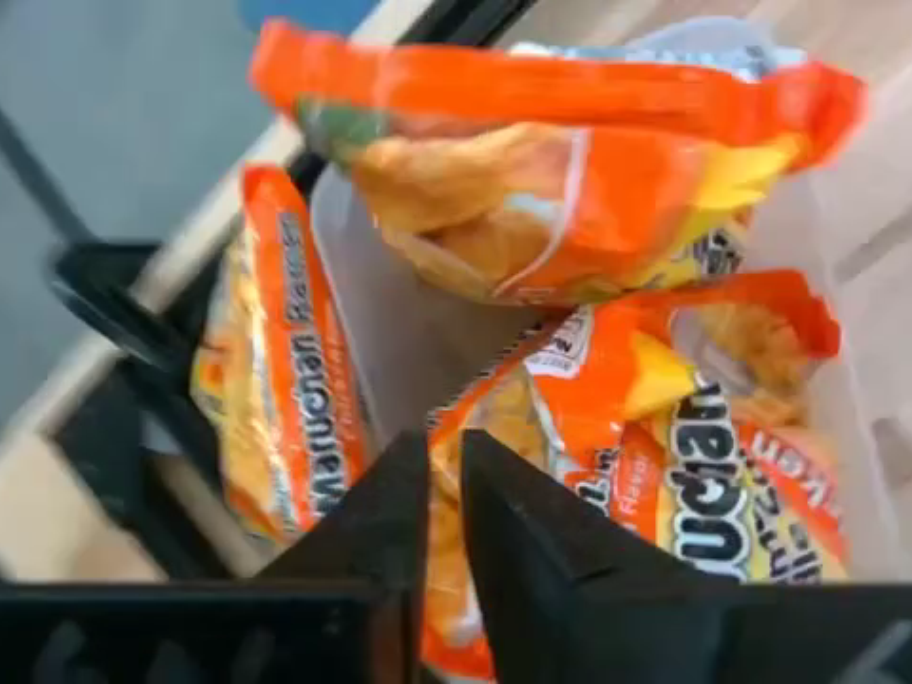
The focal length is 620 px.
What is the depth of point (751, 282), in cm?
14.3
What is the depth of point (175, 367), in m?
0.262
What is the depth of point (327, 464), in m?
0.175
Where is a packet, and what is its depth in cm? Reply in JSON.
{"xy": [553, 171], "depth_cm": 11.7}
